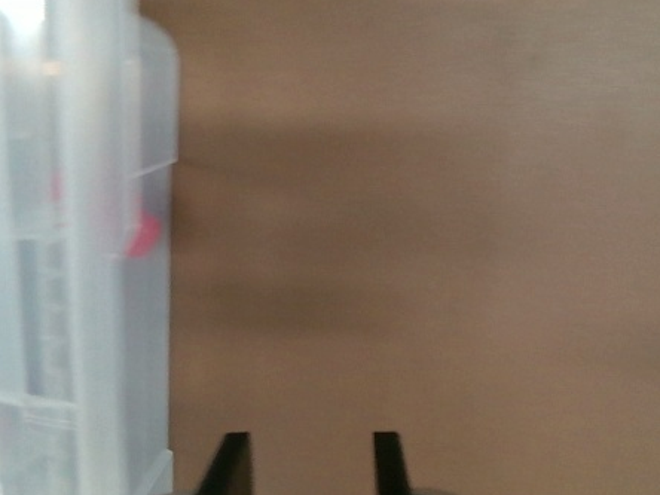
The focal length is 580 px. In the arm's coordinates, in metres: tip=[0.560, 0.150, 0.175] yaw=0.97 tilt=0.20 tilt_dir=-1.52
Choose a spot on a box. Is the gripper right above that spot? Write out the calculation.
Box: at (20, 192)
Going straight down, the gripper lands at: (373, 290)
Error right in the picture ≈ -0.121 m
Error up in the picture ≈ 0.069 m
Picture right, in the arm's axes = (cos(yaw), sin(yaw)) = (cos(0.97), sin(0.97)) = (0.565, 0.825)
Picture up, in the arm's axes = (-sin(yaw), cos(yaw)) = (-0.825, 0.565)
Move = error right × picture right + error up × picture up = -0.121 × (0.565, 0.825) + 0.069 × (-0.825, 0.565) = (-0.125, -0.061) m
Goal = tip + move = (0.560, 0.150) + (-0.125, -0.061) = (0.435, 0.089) m
Length of the move = √((-0.125)² + (-0.061)²) = 0.139 m
Lined up (within 0.02 m)? 0.139 ≥ 0.02, so no
